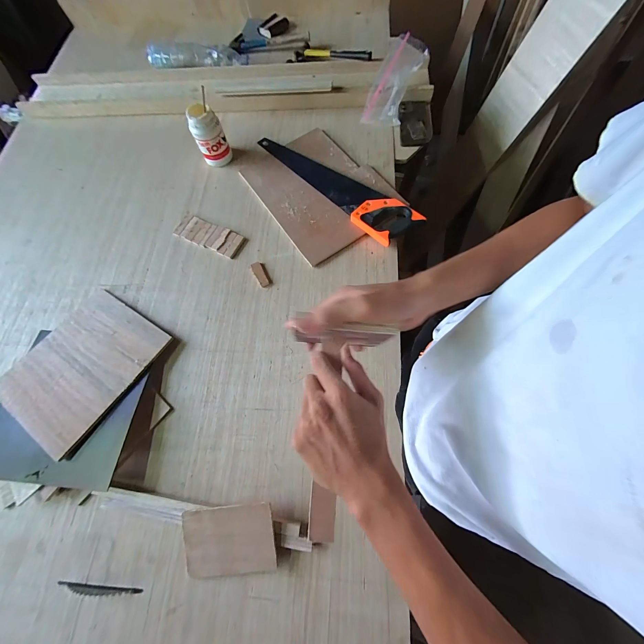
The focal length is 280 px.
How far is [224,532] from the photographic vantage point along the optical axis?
480mm

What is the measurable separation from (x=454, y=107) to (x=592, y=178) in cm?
150.5

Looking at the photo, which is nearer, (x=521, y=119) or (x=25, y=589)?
(x=25, y=589)

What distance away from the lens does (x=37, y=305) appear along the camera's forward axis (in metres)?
0.682

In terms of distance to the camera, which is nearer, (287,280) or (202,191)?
(287,280)

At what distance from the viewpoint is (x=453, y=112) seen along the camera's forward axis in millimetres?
1426

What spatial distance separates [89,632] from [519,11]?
2013mm

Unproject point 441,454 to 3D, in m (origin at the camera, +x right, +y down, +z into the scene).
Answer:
(0.153, 0.169, 0.351)

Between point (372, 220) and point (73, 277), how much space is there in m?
0.774

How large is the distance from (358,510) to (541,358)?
211 millimetres

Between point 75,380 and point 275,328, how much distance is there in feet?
1.405

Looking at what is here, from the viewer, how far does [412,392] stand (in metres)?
0.405

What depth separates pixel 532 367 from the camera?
0.253m

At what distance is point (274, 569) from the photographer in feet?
1.519

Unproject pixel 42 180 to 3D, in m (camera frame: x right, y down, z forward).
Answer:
(-0.819, -0.415, 0.809)

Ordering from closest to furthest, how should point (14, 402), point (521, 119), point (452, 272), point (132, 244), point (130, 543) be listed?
1. point (452, 272)
2. point (130, 543)
3. point (14, 402)
4. point (132, 244)
5. point (521, 119)

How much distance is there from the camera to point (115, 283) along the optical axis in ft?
2.255

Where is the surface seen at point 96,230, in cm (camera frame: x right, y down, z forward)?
(-63.0, -25.5, 77.1)

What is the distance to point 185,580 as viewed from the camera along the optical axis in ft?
1.583

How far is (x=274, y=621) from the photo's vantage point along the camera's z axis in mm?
463

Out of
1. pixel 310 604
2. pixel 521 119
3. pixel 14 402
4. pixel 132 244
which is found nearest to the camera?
pixel 310 604

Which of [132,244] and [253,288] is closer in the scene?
[253,288]

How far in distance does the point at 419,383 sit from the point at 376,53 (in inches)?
39.09
